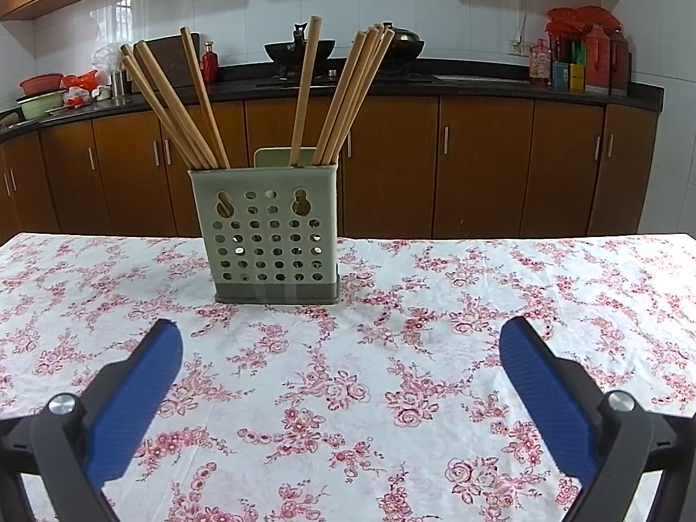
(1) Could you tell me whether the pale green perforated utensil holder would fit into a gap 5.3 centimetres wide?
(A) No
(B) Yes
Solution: (A)
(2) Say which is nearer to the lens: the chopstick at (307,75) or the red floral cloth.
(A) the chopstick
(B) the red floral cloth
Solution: (B)
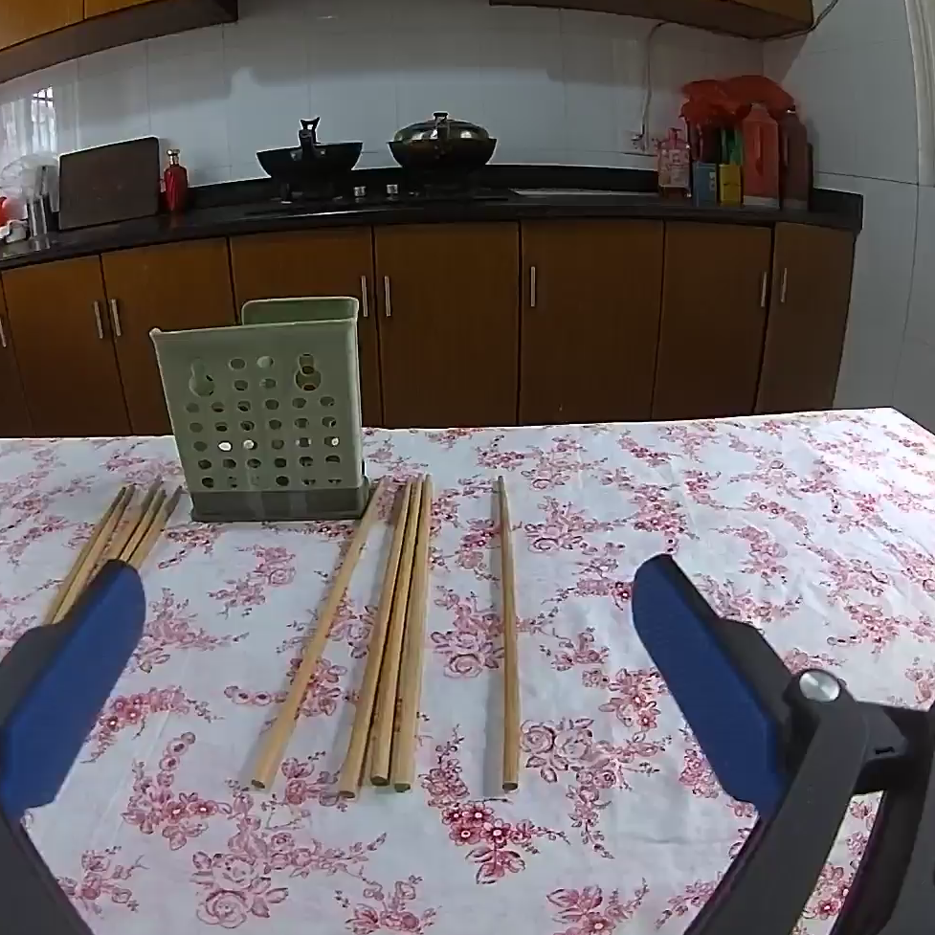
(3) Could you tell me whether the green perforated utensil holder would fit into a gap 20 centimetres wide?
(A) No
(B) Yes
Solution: (B)
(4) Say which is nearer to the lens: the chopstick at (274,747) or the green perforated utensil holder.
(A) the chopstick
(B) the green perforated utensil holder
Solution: (A)
